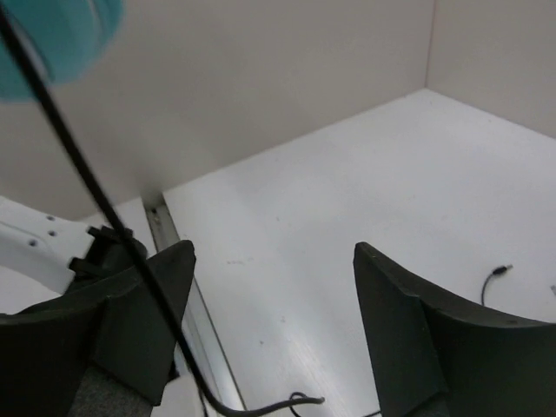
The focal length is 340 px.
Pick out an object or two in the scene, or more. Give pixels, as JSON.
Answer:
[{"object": "black cable", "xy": [61, 130]}]

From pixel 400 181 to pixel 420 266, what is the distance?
191mm

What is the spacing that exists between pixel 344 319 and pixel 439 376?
0.38 metres

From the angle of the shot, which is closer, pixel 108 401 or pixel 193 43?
pixel 108 401

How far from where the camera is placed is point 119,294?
0.09m

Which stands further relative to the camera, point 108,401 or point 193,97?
point 193,97

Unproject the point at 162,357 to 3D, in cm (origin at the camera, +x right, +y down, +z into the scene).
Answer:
(-4.1, 5.1, 11.4)

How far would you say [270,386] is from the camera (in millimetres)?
377

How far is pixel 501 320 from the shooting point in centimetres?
6.5

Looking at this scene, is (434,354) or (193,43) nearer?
(434,354)

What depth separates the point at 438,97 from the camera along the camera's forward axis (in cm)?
81.4

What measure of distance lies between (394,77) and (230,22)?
423 millimetres

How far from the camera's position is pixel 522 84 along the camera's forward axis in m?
0.64

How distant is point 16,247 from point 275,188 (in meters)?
0.41

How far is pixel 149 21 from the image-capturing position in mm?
507

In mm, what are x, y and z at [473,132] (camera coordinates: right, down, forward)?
(381, -149, 685)

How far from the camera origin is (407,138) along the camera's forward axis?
0.70m

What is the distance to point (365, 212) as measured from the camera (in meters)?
0.56
